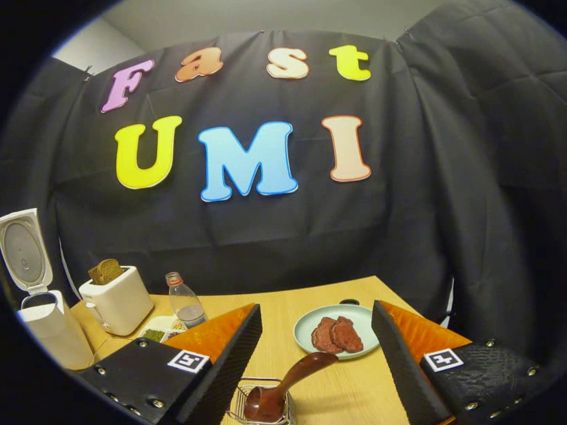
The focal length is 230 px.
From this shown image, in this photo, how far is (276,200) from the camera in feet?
2.636

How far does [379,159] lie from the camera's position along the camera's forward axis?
2.590ft

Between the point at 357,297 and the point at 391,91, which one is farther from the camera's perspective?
the point at 391,91

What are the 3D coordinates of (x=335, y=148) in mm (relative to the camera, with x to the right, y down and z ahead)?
(195, -280, 801)

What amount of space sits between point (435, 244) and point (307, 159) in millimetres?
595

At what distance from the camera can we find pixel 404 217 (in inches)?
29.31

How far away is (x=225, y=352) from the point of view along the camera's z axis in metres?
0.082

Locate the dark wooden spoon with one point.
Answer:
[310,365]

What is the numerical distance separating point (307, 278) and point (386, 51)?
4.345 ft

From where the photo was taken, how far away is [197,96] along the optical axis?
777mm

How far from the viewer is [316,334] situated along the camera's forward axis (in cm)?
39.9

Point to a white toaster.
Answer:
(116, 299)

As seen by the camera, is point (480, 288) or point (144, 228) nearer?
point (480, 288)

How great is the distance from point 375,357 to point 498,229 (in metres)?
0.562

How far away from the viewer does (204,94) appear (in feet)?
2.558

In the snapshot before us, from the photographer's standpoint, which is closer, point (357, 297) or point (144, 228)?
point (357, 297)

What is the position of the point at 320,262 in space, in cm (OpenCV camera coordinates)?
(13.5, 21.0, 79.9)

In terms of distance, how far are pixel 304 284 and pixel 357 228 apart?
313 mm

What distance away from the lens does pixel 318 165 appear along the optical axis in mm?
804
